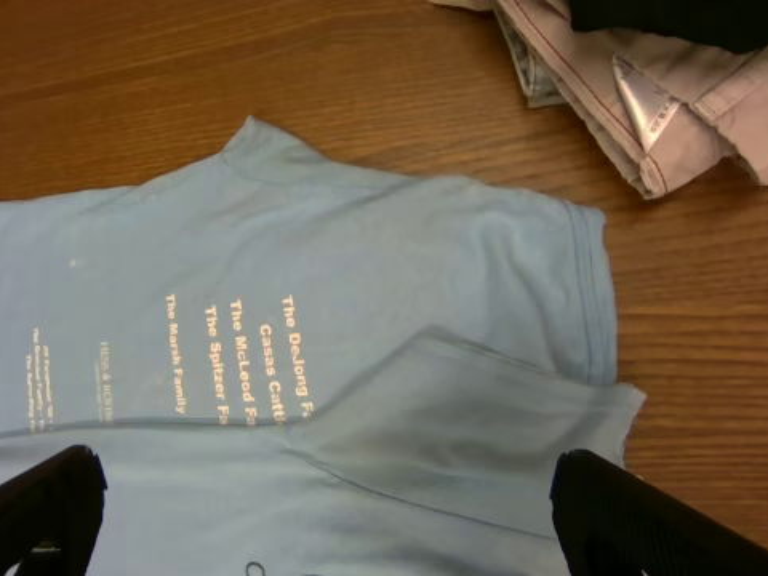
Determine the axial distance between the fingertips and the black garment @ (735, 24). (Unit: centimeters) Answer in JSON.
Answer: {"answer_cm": 16.7}
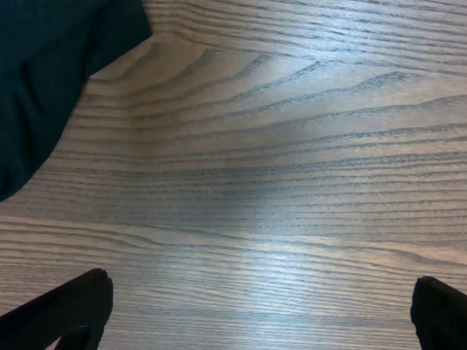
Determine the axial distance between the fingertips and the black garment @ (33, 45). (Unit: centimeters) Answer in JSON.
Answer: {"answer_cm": 9.9}
